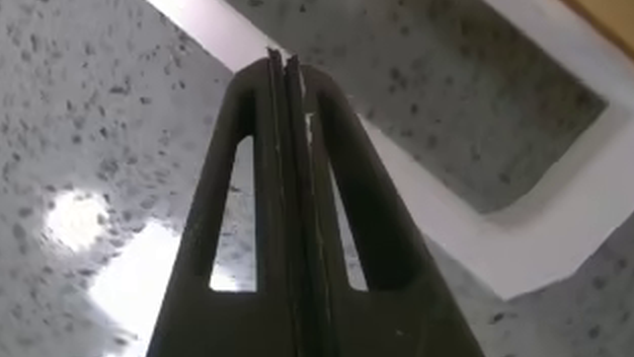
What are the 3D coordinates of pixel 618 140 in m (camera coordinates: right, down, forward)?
(0.066, -0.009, 0.156)

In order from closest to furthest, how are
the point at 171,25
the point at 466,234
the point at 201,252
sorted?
the point at 201,252 < the point at 466,234 < the point at 171,25

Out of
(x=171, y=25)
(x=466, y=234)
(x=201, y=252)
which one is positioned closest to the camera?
(x=201, y=252)

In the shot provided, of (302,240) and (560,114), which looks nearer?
(302,240)

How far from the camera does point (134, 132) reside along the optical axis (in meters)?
0.194

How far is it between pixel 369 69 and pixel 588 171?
0.065 m

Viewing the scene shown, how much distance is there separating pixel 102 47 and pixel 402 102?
0.297 ft

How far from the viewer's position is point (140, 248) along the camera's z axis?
0.659 ft

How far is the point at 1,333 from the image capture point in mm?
204

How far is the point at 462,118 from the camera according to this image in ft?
0.645

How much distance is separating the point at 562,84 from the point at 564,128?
1.3 cm

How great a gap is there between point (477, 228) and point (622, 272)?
0.071m

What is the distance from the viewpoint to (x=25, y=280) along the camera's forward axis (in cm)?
20.2

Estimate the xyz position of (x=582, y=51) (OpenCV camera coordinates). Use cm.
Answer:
(5.8, -2.8, 15.2)

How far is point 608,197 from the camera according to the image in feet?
0.520

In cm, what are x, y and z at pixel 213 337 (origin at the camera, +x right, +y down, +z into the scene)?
(-1.1, 1.7, 7.1)

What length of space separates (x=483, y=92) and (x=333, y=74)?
4.3 centimetres

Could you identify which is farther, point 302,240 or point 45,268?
point 45,268

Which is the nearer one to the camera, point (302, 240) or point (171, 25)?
point (302, 240)

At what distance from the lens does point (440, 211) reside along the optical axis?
6.25 inches

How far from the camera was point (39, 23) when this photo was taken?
0.616ft

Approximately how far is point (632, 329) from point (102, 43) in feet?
0.582

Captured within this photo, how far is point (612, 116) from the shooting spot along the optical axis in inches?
6.33
